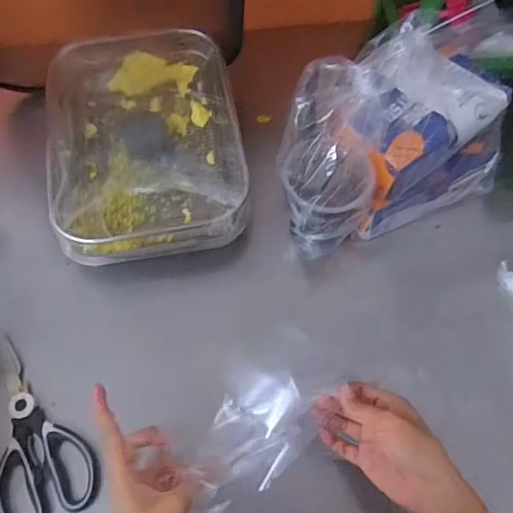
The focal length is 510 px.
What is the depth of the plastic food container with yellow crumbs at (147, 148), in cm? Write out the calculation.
Edge pixels: (148, 32), (148, 258)
Real size ≈ 27.0 cm
Size in pixels = 258 - 32 = 226 px
Distance from the camera = focal length × real size / size in pixels = 510 × 27.0 / 226 = 60.9 cm
